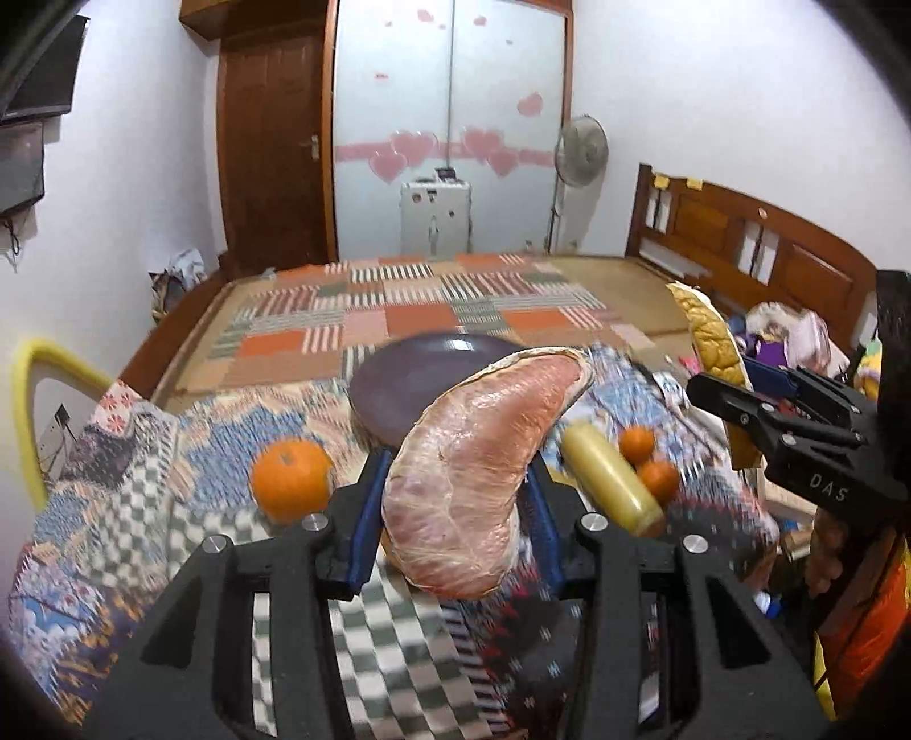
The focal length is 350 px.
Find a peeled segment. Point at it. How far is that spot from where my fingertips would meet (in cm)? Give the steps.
Where the fingertips would meet: pixel (456, 458), depth: about 13.1 cm
Peeled segment: pixel (450, 517), depth: about 9.1 cm
Ahead = object depth - fingertip depth = 9.1 - 13.1 = -4.0 cm
Right of the fingertips: about -0.1 cm
Down from the fingertips: about 0.7 cm
Distance = sqrt(ahead^2 + right^2 + down^2) = sqrt((-4.0)^2 + (-0.1)^2 + 0.7^2) = 4.1 cm
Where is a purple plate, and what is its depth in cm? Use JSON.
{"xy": [409, 373], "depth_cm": 36.1}
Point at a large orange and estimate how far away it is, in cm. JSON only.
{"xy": [292, 473], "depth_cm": 20.3}
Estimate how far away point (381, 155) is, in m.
1.775
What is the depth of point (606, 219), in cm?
180.5
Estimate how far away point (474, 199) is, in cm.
205.0
